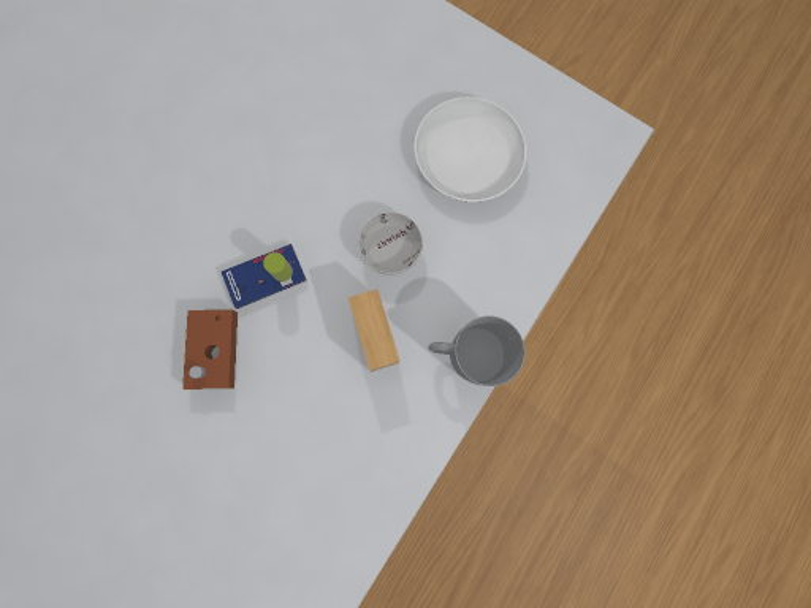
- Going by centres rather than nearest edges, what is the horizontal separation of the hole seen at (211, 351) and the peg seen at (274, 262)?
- 12.7 centimetres
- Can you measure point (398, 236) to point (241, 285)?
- 20.9 centimetres
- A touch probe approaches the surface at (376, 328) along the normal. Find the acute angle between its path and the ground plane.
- 90°
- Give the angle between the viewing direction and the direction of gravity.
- 10°
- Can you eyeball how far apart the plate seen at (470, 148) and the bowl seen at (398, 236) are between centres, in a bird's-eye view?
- 17.1 centimetres
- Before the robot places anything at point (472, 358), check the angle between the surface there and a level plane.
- 0°
